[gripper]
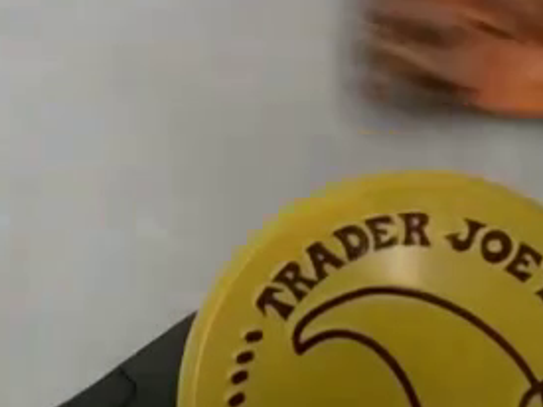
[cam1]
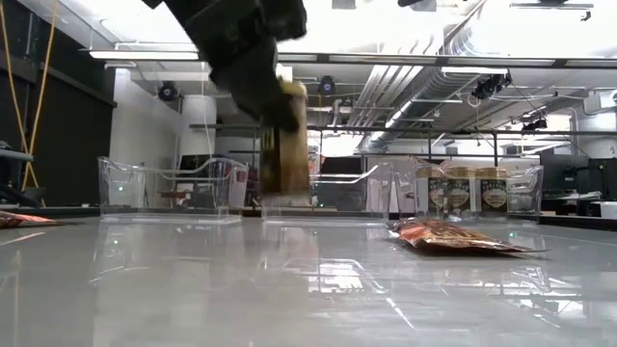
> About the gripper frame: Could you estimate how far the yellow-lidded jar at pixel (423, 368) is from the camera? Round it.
6 centimetres
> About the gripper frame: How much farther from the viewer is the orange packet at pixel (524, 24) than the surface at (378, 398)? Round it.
17 centimetres
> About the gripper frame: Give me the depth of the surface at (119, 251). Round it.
24 centimetres
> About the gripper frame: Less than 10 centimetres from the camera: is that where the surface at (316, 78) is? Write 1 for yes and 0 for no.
0
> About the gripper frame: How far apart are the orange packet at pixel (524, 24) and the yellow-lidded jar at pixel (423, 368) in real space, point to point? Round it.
20 centimetres
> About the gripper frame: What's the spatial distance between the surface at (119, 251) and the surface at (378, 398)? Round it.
18 centimetres
